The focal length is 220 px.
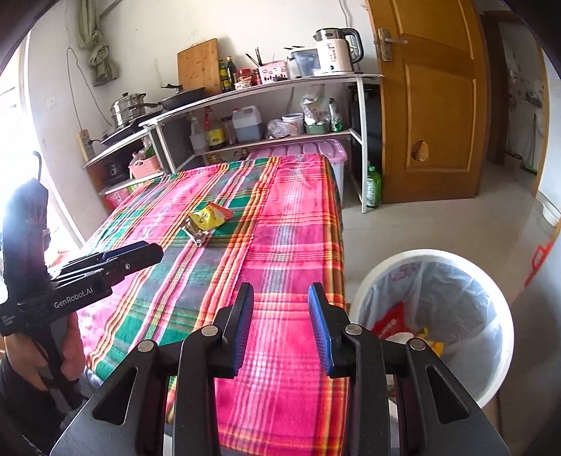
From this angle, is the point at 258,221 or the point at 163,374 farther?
the point at 258,221

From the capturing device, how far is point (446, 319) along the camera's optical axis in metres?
0.272

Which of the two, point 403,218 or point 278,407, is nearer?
point 278,407

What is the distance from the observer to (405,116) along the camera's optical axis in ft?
2.676

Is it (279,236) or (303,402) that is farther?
(279,236)

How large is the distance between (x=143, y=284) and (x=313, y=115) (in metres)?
1.141

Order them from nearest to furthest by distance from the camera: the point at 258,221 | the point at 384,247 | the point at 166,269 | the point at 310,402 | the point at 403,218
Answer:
the point at 310,402 → the point at 166,269 → the point at 258,221 → the point at 384,247 → the point at 403,218

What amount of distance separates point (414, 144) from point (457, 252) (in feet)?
1.946

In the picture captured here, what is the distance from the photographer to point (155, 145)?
0.924 meters

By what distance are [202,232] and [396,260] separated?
0.279 metres

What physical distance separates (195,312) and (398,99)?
114.0 cm

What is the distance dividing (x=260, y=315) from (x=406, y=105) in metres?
1.125

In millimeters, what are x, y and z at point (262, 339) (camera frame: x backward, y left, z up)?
(-177, 15, -91)

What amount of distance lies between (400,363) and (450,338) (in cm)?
34.7

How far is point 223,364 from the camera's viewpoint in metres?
0.064

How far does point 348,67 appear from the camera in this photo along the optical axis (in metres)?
0.662

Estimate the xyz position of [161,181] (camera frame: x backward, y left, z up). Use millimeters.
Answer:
(-591, 367, 172)

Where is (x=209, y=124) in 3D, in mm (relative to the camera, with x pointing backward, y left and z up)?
(-1126, 418, 670)

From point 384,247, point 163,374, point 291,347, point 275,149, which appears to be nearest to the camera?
point 163,374

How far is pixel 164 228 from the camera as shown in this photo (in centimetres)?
36.2

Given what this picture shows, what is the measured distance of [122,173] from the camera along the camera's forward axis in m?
1.127

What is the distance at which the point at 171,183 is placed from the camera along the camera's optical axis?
0.552m

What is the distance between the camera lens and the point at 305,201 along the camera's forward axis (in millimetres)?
340
